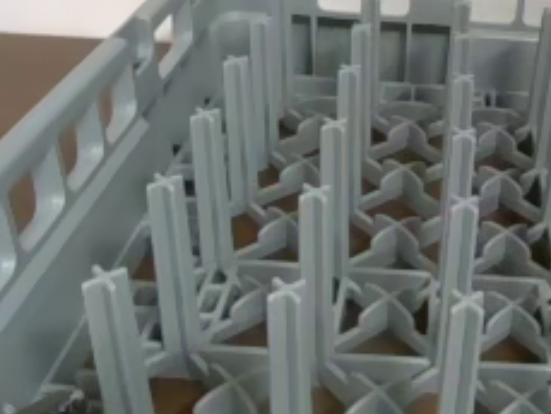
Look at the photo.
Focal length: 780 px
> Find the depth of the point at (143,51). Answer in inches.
16.0
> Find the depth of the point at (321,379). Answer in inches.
12.7
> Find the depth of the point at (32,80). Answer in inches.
23.5
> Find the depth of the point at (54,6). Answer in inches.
25.6
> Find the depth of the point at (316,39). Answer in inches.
20.5
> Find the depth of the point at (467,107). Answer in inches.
14.5
